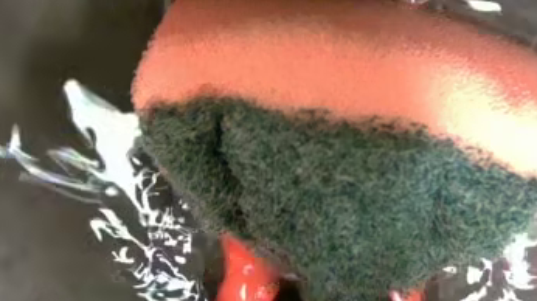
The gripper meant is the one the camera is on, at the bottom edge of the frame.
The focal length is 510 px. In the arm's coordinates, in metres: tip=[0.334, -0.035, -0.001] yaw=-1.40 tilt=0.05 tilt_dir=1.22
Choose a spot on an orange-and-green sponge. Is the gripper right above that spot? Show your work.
Orange-and-green sponge: pixel (346, 131)
Spot straight below the gripper: (327, 277)
Error right in the image ≈ 0.004 m
Error up in the image ≈ 0.038 m
Image right, in the arm's axes = (cos(yaw), sin(yaw)) = (cos(-1.40), sin(-1.40)) = (0.170, -0.985)
Image up, in the arm's axes = (-sin(yaw), cos(yaw)) = (0.985, 0.170)
Move = error right * image right + error up * image up = 0.004 * (0.170, -0.985) + 0.038 * (0.985, 0.170) = (0.038, 0.003) m
Goal = tip + move = (0.334, -0.035) + (0.038, 0.003) = (0.372, -0.032) m
Length of the move = sqrt(0.038^2 + 0.003^2) = 0.038 m
Lined up (within 0.02 m)? 0.038 >= 0.02, so no
